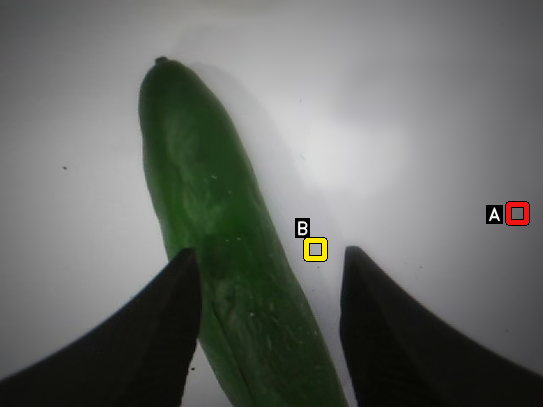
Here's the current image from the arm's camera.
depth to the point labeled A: 0.25 m
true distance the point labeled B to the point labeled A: 0.13 m
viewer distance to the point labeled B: 0.21 m
